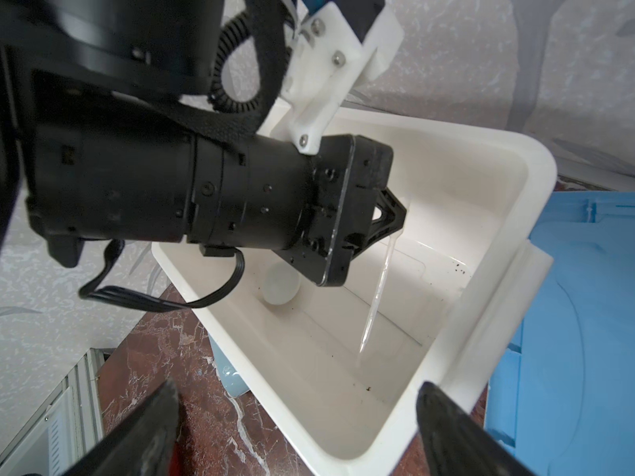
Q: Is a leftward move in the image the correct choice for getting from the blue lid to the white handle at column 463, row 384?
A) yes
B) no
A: A) yes
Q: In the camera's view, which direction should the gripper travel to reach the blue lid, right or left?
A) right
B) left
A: A) right
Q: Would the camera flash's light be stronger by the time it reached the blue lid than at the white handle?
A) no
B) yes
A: A) no
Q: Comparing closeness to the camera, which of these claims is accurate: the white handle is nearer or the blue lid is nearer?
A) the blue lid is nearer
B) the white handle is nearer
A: B) the white handle is nearer
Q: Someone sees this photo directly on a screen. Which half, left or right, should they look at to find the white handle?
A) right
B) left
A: A) right
